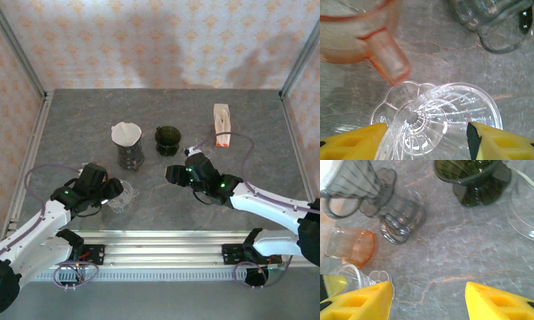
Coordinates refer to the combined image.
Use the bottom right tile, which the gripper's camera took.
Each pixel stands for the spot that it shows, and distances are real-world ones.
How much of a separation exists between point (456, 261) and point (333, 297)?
7.22 inches

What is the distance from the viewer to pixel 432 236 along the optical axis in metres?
0.263

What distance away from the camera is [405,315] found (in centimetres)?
24.5

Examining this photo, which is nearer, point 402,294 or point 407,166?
point 402,294

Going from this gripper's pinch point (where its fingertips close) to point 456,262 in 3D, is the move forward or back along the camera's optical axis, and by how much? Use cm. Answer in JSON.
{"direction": "forward", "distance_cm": 12.9}

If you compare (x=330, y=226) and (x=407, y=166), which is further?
(x=330, y=226)

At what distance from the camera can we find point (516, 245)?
18.3 cm

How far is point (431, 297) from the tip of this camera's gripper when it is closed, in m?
0.151

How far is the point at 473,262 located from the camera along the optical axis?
0.682ft

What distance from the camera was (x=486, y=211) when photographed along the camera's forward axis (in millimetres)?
220

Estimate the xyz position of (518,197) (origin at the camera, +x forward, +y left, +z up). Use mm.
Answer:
(198, -138, 64)

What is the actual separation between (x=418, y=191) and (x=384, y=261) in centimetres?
19.2

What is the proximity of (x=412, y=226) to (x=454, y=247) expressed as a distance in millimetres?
94

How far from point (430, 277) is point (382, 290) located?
0.172 m

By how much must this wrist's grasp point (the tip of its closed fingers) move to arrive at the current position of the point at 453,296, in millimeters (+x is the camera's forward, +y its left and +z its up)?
(116, -40, -58)

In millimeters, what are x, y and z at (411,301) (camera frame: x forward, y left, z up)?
(247, 32, -119)

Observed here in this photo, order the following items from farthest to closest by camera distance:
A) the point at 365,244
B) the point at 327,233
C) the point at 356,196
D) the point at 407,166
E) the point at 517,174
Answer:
the point at 327,233 → the point at 407,166 → the point at 365,244 → the point at 517,174 → the point at 356,196

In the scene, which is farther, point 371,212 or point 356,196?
point 371,212

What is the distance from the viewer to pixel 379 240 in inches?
13.77

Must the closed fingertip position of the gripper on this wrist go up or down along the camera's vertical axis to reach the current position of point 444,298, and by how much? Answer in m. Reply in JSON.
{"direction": "down", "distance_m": 0.064}

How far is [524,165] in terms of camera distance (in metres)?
0.207

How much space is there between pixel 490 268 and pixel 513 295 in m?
0.132

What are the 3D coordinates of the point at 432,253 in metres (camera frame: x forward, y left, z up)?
(0.252, -0.008, -0.028)

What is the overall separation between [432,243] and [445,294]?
9.6 centimetres

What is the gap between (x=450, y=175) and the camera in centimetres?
20.7

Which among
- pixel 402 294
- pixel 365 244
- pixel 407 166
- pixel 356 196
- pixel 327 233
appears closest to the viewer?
pixel 356 196

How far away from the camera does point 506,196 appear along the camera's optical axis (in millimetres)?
208
